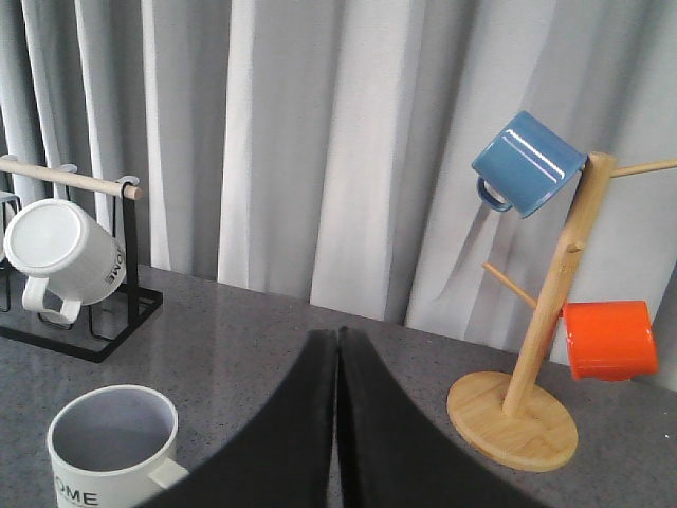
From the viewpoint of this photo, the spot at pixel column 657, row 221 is 551 mm away.
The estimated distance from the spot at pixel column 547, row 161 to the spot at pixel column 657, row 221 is 211 mm.
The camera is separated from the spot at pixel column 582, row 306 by 482 mm.
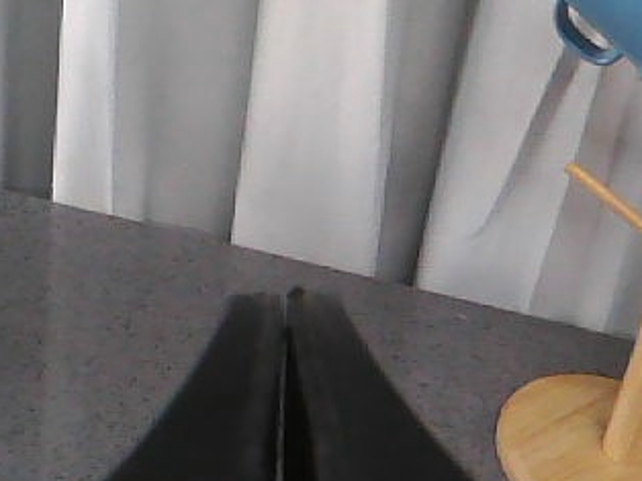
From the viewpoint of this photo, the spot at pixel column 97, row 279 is 658 mm away.
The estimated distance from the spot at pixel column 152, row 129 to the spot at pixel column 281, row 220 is 112 mm.
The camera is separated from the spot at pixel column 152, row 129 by 706 mm.
